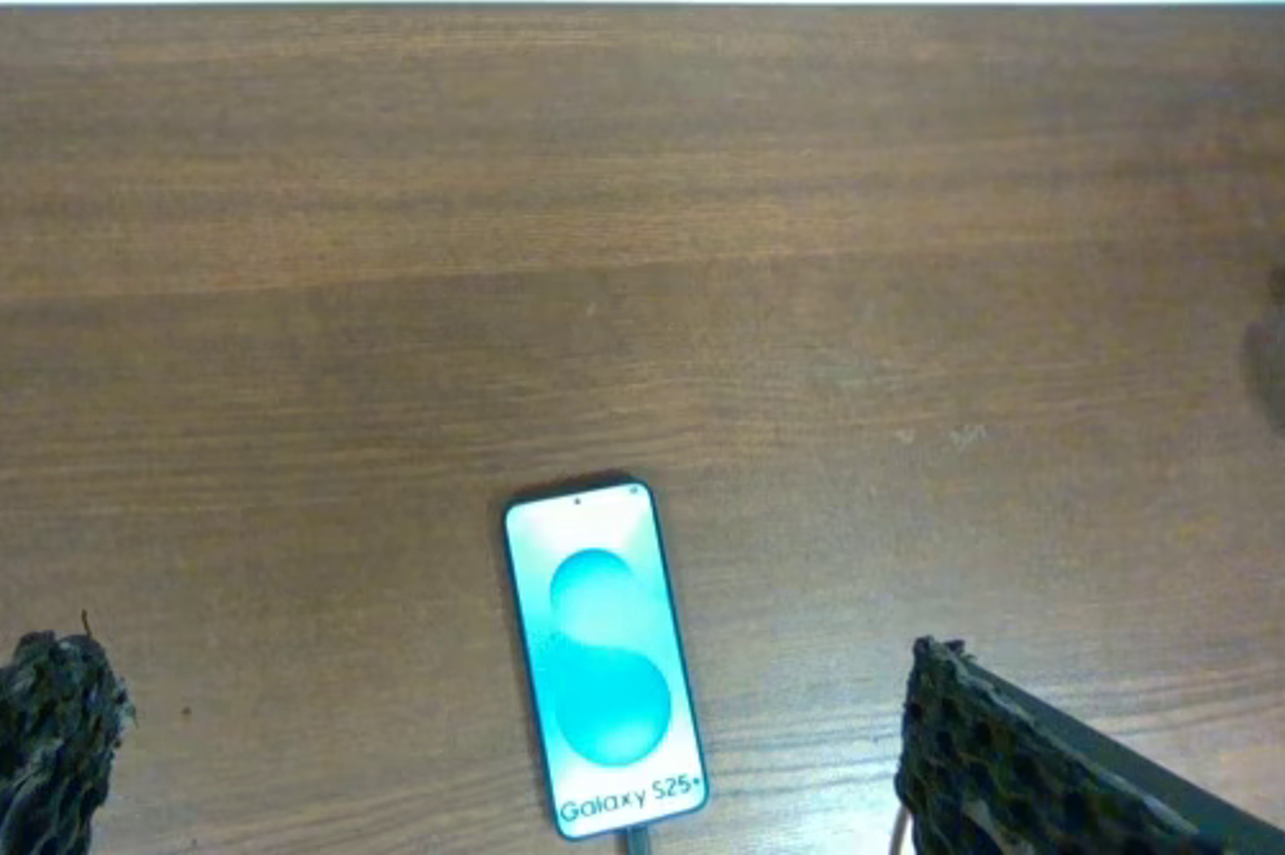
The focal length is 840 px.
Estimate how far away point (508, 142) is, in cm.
43.3
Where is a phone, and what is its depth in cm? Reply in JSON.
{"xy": [602, 641], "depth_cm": 39.7}
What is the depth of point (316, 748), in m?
0.377
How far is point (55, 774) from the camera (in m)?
0.083
